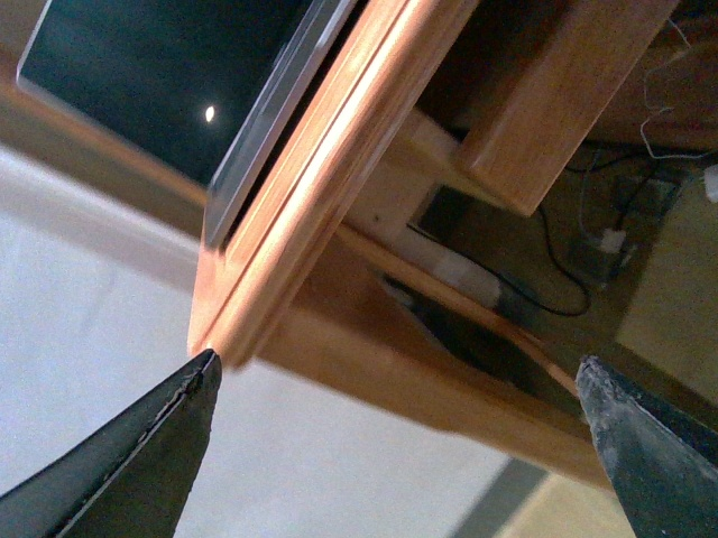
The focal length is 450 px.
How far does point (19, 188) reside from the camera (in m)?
0.452

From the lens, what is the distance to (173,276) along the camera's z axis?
507 millimetres

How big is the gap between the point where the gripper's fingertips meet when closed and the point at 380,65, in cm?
12.8

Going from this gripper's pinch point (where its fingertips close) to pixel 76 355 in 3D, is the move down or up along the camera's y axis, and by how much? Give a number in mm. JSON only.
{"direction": "down", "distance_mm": 67}

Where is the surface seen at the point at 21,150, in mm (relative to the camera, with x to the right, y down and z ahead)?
(-365, -135, 481)

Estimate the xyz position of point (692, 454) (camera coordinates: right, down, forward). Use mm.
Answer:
(53, 28, 70)

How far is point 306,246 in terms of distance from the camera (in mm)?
189

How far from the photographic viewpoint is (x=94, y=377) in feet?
1.639

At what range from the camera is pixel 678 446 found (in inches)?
2.85

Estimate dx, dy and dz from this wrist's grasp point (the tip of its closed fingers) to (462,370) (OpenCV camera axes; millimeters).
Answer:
(63, 44, 207)

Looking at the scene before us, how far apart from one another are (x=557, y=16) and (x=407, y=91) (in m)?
0.081

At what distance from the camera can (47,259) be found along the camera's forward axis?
0.444m

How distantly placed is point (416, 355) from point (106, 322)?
0.375 m

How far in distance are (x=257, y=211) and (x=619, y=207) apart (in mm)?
935

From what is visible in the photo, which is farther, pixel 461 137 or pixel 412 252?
pixel 412 252

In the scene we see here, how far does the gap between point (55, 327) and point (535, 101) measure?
0.501 meters

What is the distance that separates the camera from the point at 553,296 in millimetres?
979

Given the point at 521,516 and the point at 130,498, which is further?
the point at 521,516

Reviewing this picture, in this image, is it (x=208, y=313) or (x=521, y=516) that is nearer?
(x=208, y=313)

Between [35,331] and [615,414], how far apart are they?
21.34 inches

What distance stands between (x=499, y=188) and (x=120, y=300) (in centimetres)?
42.7

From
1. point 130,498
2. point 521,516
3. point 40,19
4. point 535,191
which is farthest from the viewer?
point 521,516

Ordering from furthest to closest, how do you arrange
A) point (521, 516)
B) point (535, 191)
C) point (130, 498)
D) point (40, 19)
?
point (521, 516)
point (40, 19)
point (535, 191)
point (130, 498)

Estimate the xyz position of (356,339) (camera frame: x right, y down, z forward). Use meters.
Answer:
(-0.001, 0.035, 0.244)

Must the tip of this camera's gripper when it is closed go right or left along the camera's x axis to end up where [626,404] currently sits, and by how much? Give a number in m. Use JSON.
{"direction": "right", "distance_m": 0.042}

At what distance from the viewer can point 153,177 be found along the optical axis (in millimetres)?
453

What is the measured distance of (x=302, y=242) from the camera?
188mm
